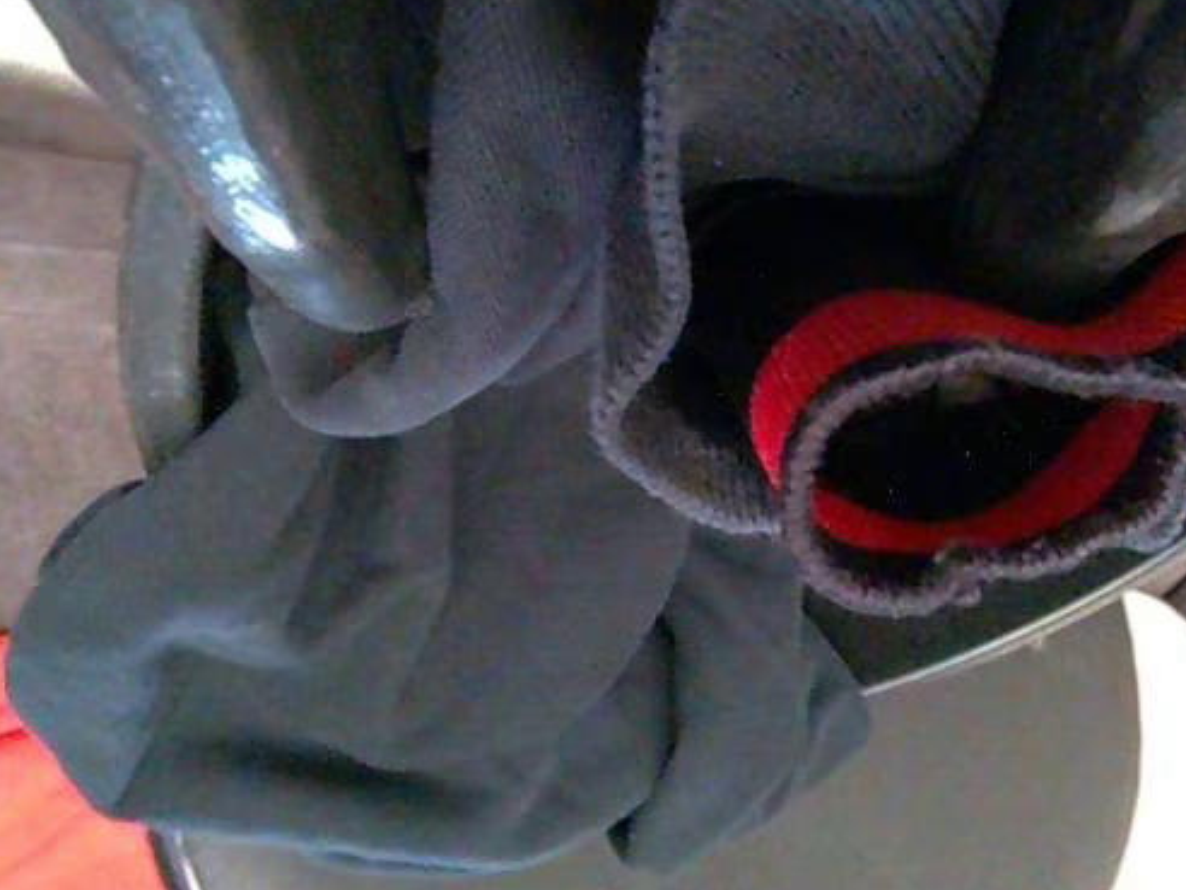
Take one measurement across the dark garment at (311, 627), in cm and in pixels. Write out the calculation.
Real span ≈ 18.2 cm
Opposite edges: (14, 635), (802, 615)
Span in the image = √((802 - 14)² + (635 - 615)²) = 788 px
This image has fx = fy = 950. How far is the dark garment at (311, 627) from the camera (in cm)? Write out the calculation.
Depth = focal length · real span / span in the image = 950 · 18.2 / 788 = 21.9 cm
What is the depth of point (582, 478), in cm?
21.8
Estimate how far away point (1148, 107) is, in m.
0.064
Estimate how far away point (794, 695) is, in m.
0.261
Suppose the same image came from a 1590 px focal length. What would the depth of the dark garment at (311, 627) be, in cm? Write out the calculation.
Depth = focal length · real span / span in the image = 1590 · 18.2 / 788 = 36.7 cm
